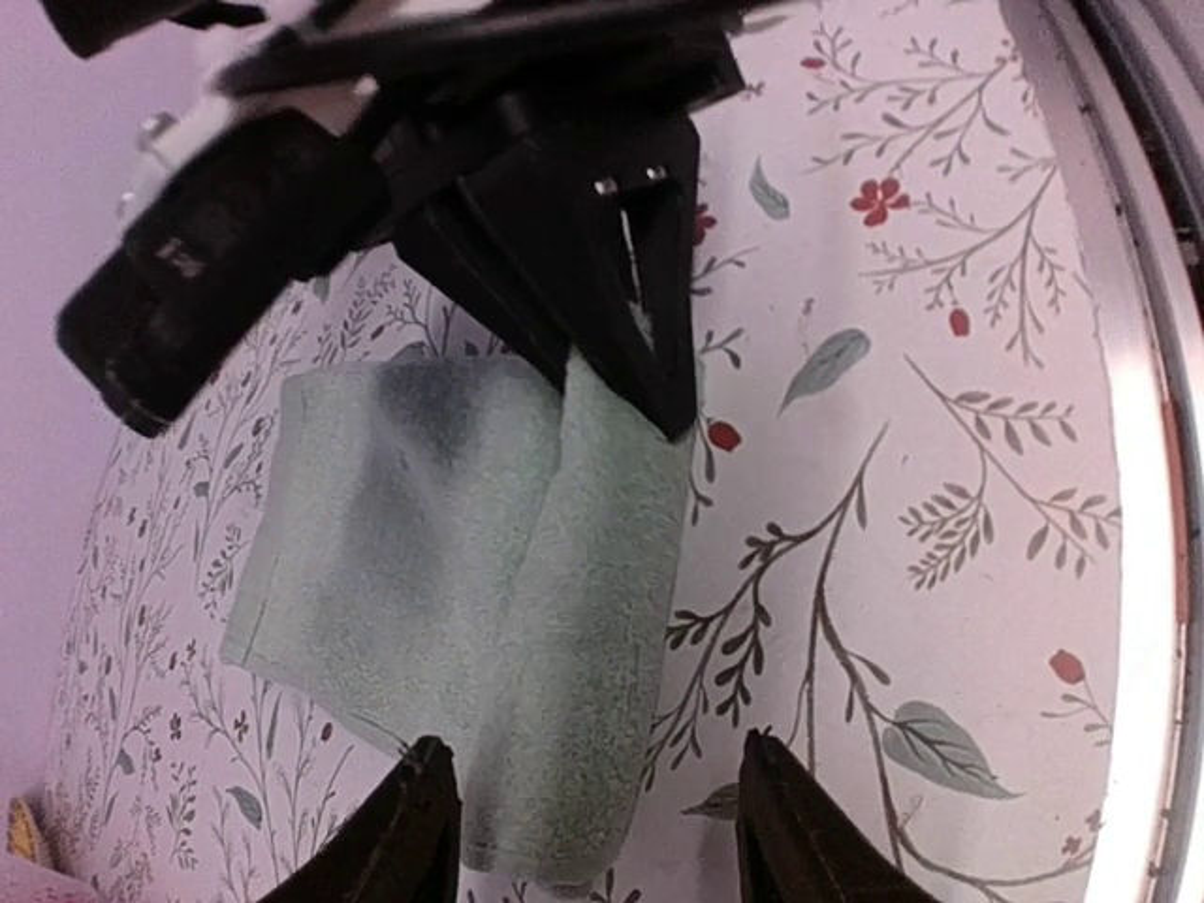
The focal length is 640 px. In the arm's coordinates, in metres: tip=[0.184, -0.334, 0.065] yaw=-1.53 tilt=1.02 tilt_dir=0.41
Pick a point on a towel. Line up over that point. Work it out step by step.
Towel: at (461, 565)
Spot straight below the gripper: (720, 756)
Offset right in the picture ≈ -0.076 m
Offset up in the picture ≈ 0.056 m
Picture right, in the arm's axes = (cos(yaw), sin(yaw)) = (cos(-1.53), sin(-1.53)) = (0.041, -0.999)
Picture up, in the arm's axes = (-sin(yaw), cos(yaw)) = (0.999, 0.041)
Move = offset right × picture right + offset up × picture up = -0.076 × (0.041, -0.999) + 0.056 × (0.999, 0.041) = (0.053, 0.078) m
Target = tip + move = (0.184, -0.334) + (0.053, 0.078) = (0.237, -0.256) m
Distance to move = √(0.053² + 0.078²) = 0.094 m
Lined up to begin with (within 0.02 m)? 0.094 ≥ 0.02, so no
